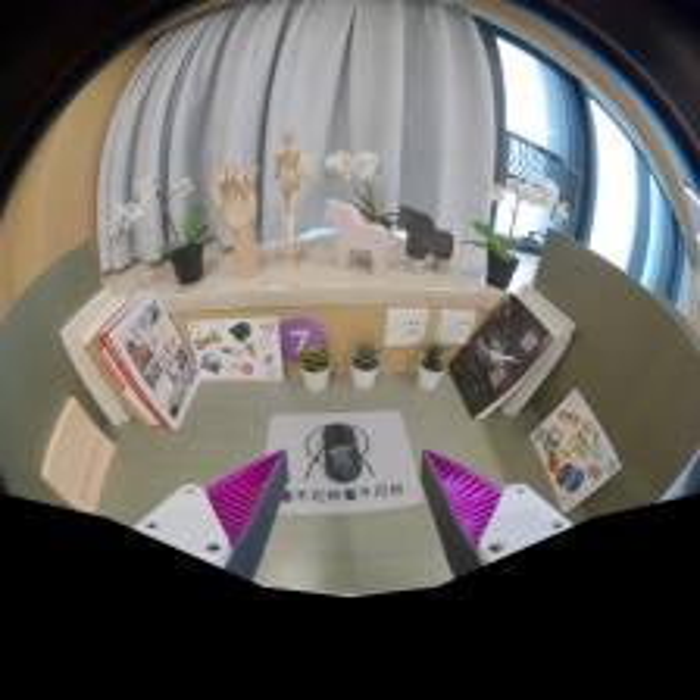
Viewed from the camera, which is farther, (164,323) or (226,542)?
(164,323)

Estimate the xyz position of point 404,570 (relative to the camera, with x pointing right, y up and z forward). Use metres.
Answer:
(0.106, -0.433, 0.391)

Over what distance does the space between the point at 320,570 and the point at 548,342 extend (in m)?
0.714

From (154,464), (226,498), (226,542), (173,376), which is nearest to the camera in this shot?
(226,542)

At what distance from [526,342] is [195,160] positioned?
1406 mm

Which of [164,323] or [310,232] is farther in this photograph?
[310,232]

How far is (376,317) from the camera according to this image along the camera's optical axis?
75.2cm

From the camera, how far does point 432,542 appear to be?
17.26 inches

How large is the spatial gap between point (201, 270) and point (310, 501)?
0.706 meters

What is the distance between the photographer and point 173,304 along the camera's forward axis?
659 millimetres

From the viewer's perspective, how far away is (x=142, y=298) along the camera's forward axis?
56.3cm

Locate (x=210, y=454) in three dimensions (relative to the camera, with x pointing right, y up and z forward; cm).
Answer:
(-34.9, -26.4, 58.3)

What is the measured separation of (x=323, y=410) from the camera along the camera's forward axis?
72.5cm

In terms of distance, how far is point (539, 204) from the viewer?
1.667ft

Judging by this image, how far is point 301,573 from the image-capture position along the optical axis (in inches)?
15.06

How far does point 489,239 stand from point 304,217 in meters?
0.748

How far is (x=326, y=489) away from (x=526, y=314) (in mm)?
669

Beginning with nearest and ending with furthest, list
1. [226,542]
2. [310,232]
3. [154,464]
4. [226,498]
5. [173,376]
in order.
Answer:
1. [226,542]
2. [226,498]
3. [154,464]
4. [173,376]
5. [310,232]

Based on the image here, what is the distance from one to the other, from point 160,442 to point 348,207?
836 millimetres

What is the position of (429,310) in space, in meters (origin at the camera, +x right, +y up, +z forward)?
(0.224, 0.108, 0.747)

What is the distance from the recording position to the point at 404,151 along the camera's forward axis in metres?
0.914

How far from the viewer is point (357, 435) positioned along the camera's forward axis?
66.0 centimetres
